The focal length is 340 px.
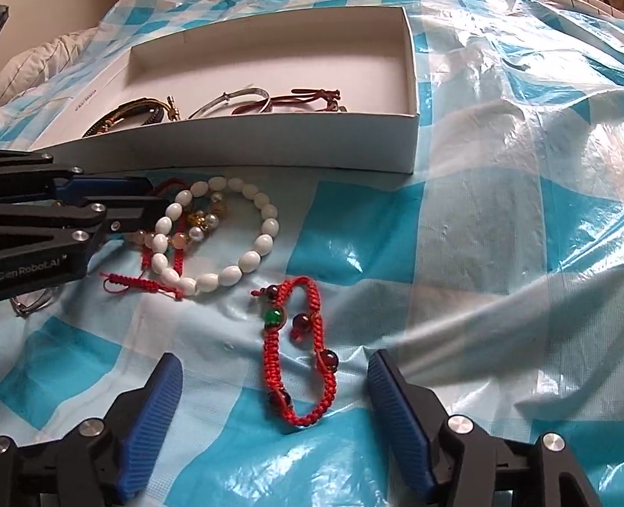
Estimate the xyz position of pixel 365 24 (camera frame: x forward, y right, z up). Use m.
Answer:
(0.250, 0.052, 0.201)

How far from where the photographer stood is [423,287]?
11.9 cm

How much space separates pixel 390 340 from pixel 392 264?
3.3 cm

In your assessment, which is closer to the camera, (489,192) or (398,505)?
(398,505)

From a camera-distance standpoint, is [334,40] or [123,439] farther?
[334,40]

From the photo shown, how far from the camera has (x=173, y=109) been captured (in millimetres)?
224

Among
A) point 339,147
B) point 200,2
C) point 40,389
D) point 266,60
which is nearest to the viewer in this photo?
point 40,389

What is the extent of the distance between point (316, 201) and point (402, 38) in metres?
0.201

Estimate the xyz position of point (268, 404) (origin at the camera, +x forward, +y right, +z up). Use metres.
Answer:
(0.105, -0.014, -0.050)

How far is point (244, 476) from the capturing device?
0.079 metres

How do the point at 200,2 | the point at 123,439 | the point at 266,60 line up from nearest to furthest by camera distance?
the point at 123,439 → the point at 266,60 → the point at 200,2

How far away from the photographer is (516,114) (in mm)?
149

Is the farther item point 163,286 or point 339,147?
point 339,147

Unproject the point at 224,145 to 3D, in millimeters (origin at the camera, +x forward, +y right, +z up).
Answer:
(174, -46, 59)

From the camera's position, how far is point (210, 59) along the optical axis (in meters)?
0.290

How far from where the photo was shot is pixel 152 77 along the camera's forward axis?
0.977 ft

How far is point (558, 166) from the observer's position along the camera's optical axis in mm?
128

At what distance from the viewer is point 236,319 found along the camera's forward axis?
0.426 ft

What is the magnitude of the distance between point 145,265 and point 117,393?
64 mm

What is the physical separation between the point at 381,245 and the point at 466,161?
0.063m

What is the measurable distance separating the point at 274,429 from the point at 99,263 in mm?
125

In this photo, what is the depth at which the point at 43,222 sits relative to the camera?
104 millimetres

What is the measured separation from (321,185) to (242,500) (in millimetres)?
140
